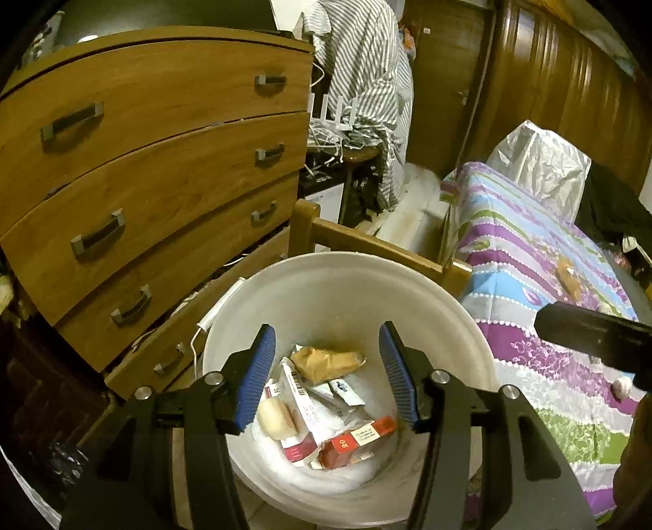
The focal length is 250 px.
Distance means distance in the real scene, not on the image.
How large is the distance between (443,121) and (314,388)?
2.552 m

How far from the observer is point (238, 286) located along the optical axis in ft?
0.646

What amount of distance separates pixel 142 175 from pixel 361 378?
1.461 ft

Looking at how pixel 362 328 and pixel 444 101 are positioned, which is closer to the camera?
pixel 362 328

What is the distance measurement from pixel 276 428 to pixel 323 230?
24.6cm

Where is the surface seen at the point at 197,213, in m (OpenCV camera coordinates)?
(-0.260, -0.114, 0.440)

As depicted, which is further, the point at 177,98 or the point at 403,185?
the point at 403,185

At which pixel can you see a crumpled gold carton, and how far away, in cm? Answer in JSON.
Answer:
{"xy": [326, 361], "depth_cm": 28.6}

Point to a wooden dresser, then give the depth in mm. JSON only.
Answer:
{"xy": [155, 171], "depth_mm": 312}

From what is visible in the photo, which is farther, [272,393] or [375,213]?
[375,213]

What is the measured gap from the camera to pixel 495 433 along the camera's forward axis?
51 mm

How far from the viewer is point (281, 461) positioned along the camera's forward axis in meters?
0.207

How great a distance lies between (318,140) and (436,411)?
0.901 meters

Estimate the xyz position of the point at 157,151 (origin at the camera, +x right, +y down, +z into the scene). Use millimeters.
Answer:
(-273, -190, 297)

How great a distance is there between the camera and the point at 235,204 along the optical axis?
21.44 inches

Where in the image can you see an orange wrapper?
(571,277)

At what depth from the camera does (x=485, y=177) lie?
2.612ft

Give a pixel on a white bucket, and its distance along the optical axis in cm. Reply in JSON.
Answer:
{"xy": [342, 281], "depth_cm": 26.5}

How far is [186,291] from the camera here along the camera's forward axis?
508 millimetres

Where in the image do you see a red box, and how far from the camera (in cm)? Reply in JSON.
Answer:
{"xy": [359, 442], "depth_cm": 22.0}

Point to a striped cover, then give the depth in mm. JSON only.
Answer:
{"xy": [542, 285], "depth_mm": 331}

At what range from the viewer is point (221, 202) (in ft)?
1.598

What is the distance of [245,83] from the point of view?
0.378m
